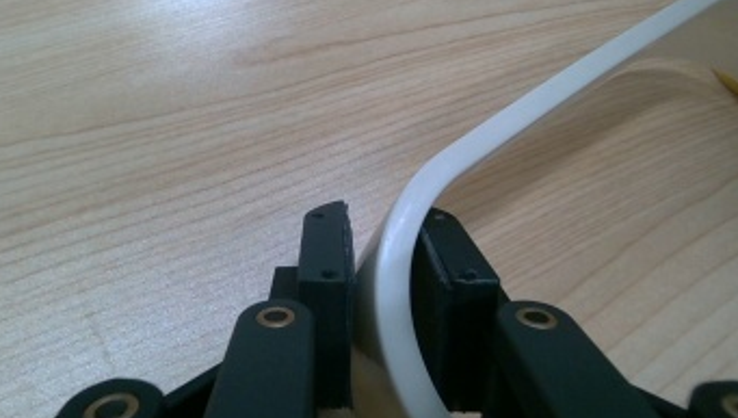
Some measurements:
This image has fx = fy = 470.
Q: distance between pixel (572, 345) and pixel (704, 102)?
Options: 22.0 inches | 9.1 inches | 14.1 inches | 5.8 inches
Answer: 5.8 inches
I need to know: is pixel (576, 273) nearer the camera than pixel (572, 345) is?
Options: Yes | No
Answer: No
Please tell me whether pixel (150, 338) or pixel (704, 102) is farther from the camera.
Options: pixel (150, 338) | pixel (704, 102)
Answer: pixel (704, 102)
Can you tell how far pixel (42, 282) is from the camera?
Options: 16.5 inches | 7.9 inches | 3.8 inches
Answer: 3.8 inches
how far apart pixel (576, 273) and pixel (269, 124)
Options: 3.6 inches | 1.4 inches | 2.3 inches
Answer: 3.6 inches
